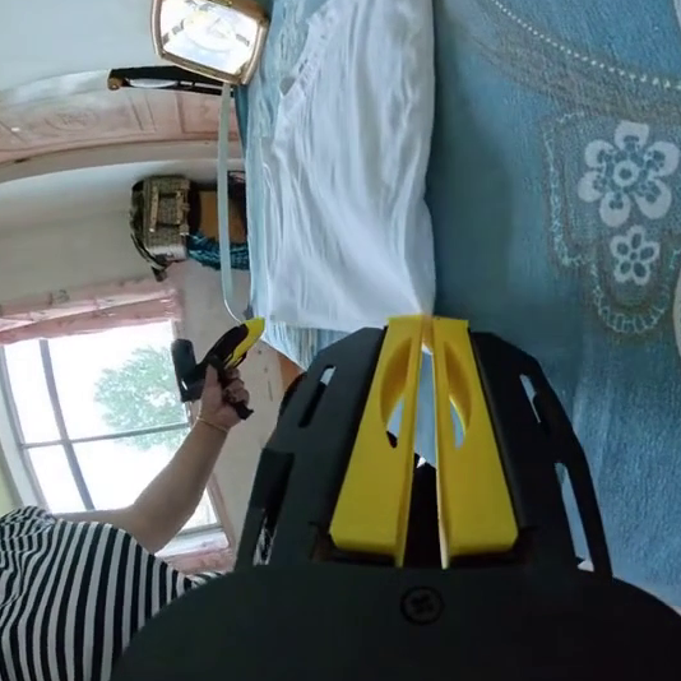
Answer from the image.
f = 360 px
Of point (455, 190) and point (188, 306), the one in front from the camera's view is point (455, 190).
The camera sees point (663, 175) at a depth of 3.6 in.
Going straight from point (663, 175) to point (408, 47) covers 9.4 in.
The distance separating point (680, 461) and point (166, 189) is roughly 130.0 in.
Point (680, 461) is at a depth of 3.7 in.
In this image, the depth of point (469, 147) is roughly 7.8 in.
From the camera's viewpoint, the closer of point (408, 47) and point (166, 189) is point (408, 47).
